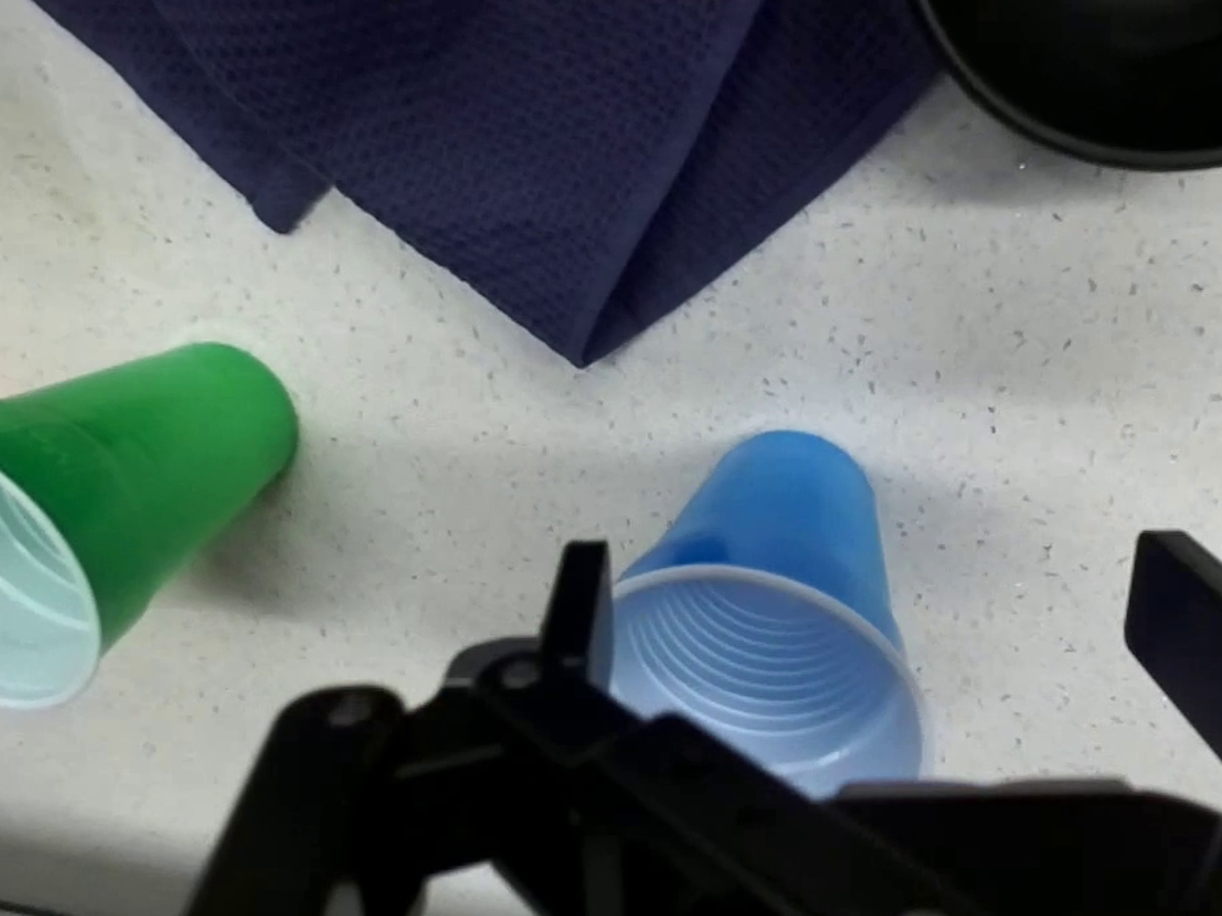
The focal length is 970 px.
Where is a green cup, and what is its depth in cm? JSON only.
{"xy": [29, 504], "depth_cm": 24.6}
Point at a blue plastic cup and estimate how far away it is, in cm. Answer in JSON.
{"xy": [760, 646], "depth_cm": 23.3}
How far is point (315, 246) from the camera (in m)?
0.339
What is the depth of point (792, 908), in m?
0.074
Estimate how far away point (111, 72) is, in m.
0.325
